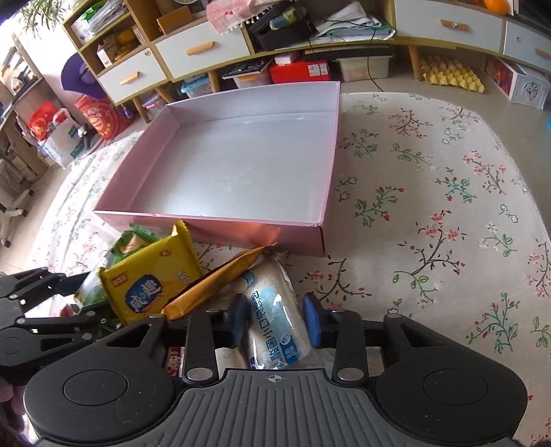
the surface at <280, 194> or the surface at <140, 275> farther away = surface at <280, 194>
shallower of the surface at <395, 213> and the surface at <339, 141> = surface at <395, 213>
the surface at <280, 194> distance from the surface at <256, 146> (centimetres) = 8
